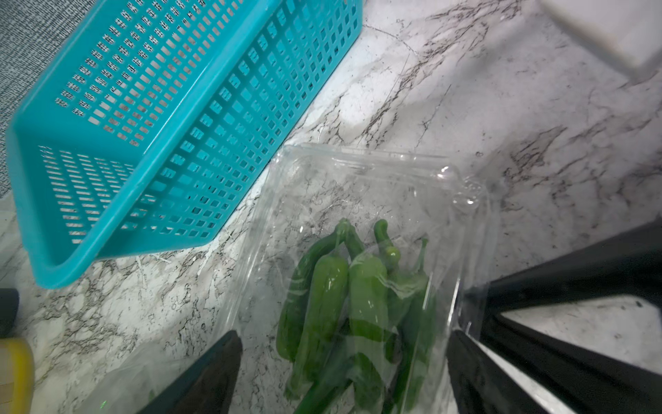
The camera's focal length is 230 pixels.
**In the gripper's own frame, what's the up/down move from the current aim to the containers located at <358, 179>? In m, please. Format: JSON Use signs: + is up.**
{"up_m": 0.023}

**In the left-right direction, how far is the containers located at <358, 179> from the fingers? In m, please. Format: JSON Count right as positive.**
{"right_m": 0.018}

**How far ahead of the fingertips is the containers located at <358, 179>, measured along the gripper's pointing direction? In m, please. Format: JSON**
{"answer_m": 0.118}

